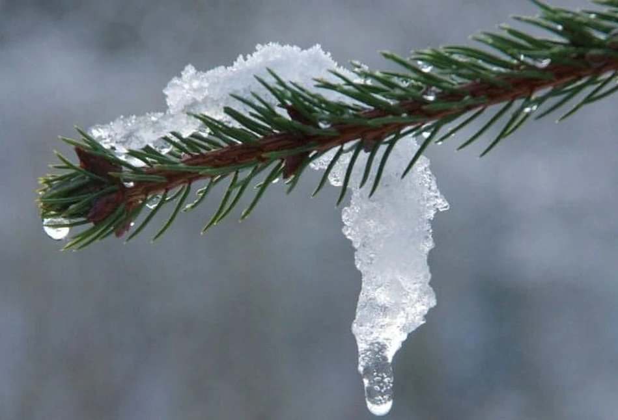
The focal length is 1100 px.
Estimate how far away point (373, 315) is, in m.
0.26
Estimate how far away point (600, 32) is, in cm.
21.0
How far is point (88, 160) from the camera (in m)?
0.23
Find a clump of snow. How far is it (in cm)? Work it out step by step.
Location: (216, 95)
Opposite edges: (97, 140), (325, 52)
Span in the image = √((325 − 97)² + (140 − 52)²) = 244 px
Actual span ≈ 5.3 cm
Depth = focal length × actual span ÷ span in the image = 1100 × 5.3 ÷ 244 = 23.9 cm
